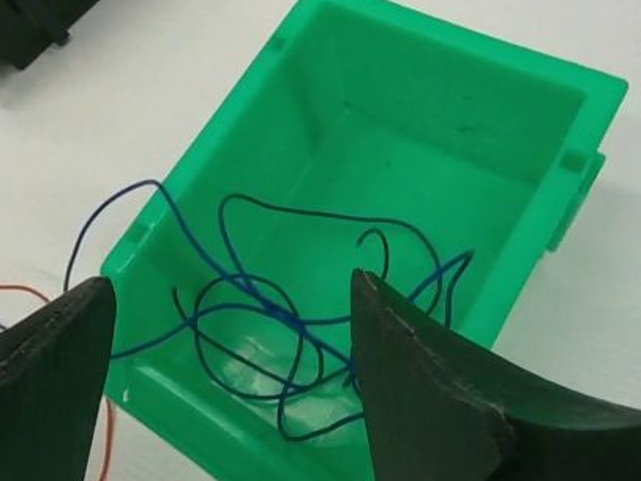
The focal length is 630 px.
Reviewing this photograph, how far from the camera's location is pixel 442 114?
26.2cm

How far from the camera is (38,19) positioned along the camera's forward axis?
0.33 meters

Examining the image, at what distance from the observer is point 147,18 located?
35.5cm

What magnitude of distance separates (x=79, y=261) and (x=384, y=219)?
149mm

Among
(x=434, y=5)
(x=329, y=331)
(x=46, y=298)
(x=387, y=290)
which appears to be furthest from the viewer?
(x=434, y=5)

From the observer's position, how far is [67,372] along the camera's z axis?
4.10 inches

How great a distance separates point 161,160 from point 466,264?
0.16 metres

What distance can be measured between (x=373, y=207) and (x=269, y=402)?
9.7 cm

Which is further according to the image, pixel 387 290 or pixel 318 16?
pixel 318 16

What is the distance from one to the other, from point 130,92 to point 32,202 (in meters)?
0.08

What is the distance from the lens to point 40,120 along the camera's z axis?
13.29 inches

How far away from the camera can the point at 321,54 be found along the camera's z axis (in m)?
0.26

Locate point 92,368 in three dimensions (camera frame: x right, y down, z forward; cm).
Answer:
(-4.5, 2.5, 12.0)

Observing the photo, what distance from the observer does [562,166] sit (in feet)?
0.66

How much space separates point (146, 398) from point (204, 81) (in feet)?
0.59

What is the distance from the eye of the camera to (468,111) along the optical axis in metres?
0.25

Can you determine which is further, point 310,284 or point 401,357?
point 310,284

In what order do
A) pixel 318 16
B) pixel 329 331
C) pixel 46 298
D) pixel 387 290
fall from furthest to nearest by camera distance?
pixel 46 298, pixel 329 331, pixel 318 16, pixel 387 290

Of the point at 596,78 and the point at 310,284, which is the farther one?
the point at 310,284

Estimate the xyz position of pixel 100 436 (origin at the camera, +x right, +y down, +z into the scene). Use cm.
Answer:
(-9.5, 8.4, 26.4)

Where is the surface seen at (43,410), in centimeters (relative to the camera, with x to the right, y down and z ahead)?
(-4.3, 2.6, 9.3)

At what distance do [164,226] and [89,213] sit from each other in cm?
11.3

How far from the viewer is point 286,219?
11.33 inches
